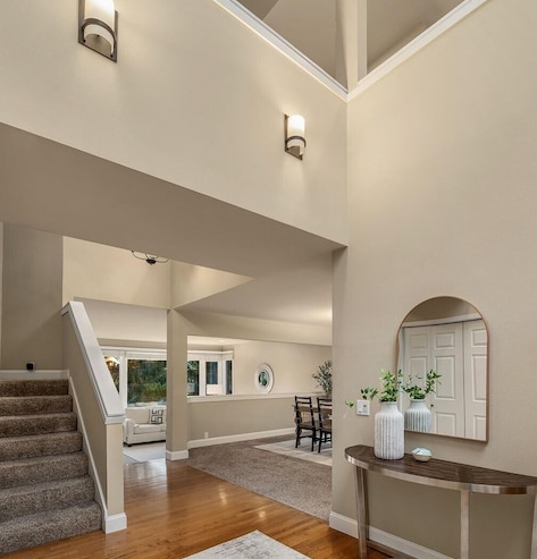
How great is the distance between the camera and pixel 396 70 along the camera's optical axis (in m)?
3.40

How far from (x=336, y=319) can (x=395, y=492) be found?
4.50 ft

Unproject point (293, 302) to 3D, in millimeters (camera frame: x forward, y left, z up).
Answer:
(6574, -387, -333)

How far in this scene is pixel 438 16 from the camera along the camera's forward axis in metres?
5.32

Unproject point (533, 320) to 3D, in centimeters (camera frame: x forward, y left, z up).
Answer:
(245, -153, -24)

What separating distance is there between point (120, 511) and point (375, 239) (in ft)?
10.3

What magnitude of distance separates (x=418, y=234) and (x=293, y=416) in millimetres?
7232

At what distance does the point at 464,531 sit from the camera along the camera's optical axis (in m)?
2.33

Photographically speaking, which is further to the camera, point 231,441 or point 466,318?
point 231,441

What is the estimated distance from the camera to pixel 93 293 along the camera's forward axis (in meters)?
6.21

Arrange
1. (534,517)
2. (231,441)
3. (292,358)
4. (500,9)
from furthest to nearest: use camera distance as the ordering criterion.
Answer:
1. (292,358)
2. (231,441)
3. (500,9)
4. (534,517)

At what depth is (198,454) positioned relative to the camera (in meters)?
7.03

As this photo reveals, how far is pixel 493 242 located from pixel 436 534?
6.43 feet

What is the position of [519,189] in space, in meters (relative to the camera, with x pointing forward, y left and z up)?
(2.57, -1.54, 0.55)

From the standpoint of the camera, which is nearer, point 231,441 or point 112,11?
point 112,11

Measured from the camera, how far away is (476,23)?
286 centimetres

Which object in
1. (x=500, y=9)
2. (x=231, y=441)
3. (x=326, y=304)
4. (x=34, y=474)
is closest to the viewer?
(x=500, y=9)

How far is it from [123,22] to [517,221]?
2.58 m

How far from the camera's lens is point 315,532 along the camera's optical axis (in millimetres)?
3628

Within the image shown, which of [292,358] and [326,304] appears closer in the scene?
[326,304]

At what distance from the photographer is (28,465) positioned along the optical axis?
158 inches

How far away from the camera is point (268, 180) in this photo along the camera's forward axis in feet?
10.2

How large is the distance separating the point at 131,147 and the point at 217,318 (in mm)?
5304
